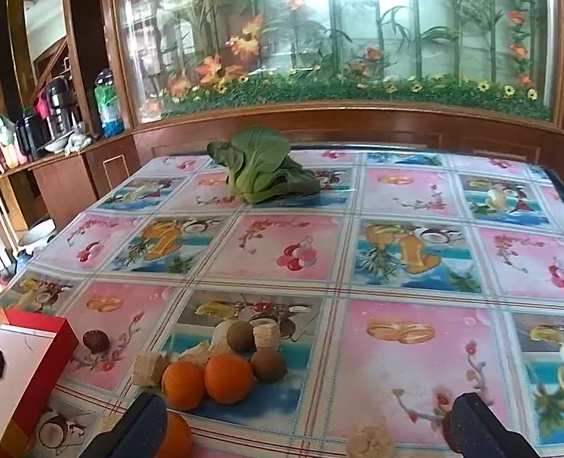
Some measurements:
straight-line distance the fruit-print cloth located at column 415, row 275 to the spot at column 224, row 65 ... 1223 mm.
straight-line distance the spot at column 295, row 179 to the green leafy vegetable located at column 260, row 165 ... 48 mm.
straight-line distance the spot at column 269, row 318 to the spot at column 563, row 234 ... 382 mm.
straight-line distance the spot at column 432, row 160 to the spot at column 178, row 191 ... 411 mm.
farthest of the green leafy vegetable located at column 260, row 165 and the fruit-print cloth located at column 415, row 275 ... The green leafy vegetable.
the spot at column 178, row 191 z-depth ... 550 mm.
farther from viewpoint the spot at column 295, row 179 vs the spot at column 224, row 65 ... The spot at column 224, row 65.
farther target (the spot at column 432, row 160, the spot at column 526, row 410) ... The spot at column 432, row 160.
